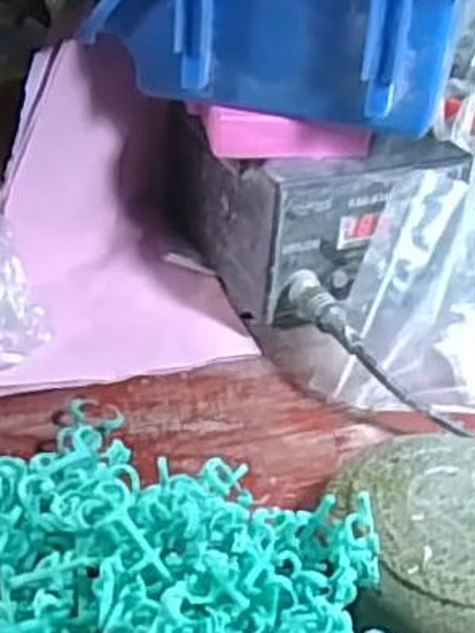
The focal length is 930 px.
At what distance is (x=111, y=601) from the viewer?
0.299m

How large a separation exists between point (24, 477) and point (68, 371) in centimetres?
11.6

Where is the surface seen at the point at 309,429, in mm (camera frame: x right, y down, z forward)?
(35, 55, 445)

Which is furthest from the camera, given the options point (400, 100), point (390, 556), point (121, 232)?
point (121, 232)

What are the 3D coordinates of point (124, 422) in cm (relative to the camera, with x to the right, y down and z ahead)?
(-5.3, 5.0, 42.9)

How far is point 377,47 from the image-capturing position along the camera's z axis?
0.414 meters

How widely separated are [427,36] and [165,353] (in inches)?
7.61

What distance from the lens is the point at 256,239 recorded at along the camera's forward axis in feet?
1.540

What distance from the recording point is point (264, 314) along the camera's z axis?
18.99 inches

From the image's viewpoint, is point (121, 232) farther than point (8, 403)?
Yes

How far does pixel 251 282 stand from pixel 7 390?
0.136 m

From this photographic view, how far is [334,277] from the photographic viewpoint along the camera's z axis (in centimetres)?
48.7

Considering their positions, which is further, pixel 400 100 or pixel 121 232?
pixel 121 232

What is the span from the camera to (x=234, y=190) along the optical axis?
487 mm

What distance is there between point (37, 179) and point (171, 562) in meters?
0.240

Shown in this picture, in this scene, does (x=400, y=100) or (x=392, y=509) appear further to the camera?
(x=400, y=100)

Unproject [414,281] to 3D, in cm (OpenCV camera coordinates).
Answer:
(8.8, -1.7, 46.7)

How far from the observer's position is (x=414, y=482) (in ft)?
1.228

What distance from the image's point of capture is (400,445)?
1.283 ft

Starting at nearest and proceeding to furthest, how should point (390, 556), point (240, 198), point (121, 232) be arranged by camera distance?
point (390, 556)
point (240, 198)
point (121, 232)

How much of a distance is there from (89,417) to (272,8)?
0.203m

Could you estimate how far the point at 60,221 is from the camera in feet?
1.630

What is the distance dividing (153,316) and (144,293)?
0.060 feet
